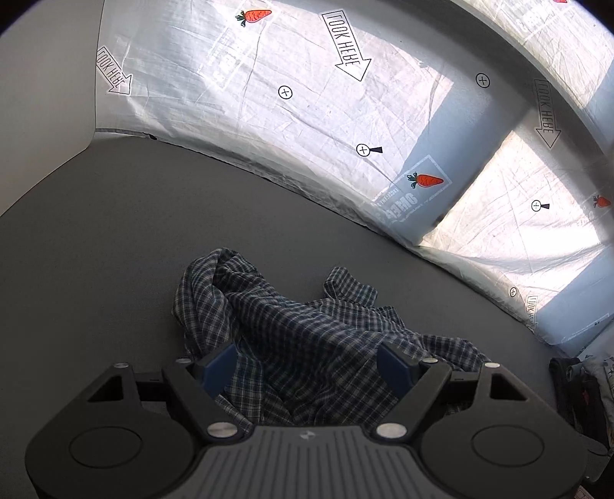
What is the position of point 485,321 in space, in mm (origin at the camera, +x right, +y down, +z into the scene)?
(438, 112, 596)

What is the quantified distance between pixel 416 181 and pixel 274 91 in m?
0.337

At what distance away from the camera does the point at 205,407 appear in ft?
0.226

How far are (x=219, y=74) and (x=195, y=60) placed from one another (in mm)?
67

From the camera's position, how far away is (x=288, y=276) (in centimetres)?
43.8

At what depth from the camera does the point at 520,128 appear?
378 mm

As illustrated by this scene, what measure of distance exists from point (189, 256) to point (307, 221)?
0.809 feet

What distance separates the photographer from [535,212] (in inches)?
18.84

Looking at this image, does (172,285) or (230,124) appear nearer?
(172,285)

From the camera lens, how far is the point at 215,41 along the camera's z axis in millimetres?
402

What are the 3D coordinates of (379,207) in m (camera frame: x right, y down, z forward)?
(0.159, -0.149, 0.597)

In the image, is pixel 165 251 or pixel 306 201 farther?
pixel 306 201

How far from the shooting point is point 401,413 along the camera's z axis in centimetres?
6.6

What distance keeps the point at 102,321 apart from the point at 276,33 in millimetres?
537

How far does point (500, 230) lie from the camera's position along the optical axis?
1.790 feet

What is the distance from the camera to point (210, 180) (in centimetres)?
51.5

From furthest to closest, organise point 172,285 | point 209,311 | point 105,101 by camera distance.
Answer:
point 105,101, point 172,285, point 209,311

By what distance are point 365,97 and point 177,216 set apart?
38.9cm

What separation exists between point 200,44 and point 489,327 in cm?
90.9

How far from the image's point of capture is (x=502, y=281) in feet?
2.168

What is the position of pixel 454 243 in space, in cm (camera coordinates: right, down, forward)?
(34.9, -7.4, 60.5)

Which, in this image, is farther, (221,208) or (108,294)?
(221,208)

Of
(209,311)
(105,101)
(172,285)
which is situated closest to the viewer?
(209,311)
